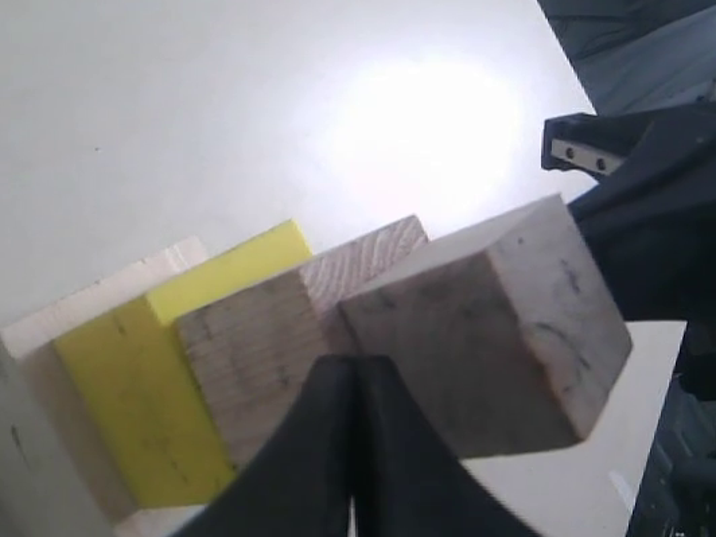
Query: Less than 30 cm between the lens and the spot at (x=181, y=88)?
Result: No.
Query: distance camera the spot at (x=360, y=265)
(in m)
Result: 0.15 m.
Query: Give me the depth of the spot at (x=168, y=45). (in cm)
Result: 38 cm.
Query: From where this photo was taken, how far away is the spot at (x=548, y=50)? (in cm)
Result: 79 cm.
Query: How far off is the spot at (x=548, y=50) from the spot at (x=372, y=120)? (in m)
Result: 0.39 m.
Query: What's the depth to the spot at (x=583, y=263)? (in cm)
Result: 14 cm.
